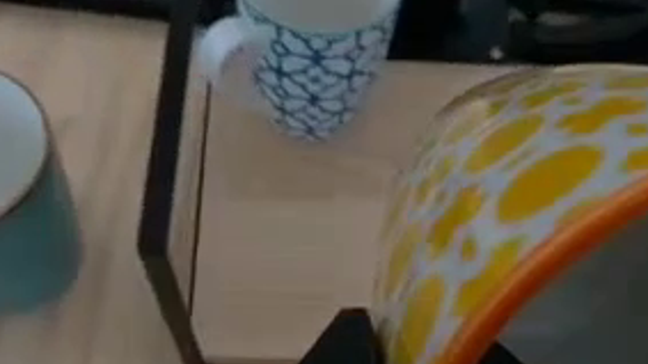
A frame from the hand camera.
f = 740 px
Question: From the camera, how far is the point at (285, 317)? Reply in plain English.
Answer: 38.6 centimetres.

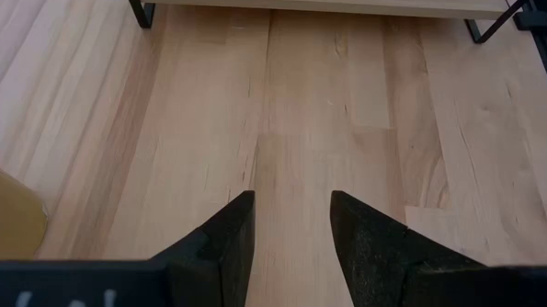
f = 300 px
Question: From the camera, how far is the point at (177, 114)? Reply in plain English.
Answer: 29.1 centimetres.

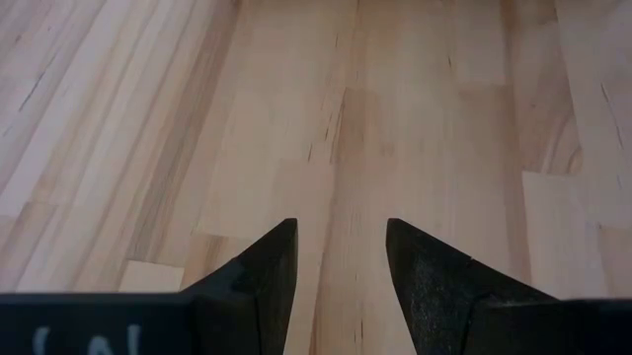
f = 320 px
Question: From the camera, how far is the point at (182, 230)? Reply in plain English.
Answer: 23.0 centimetres.

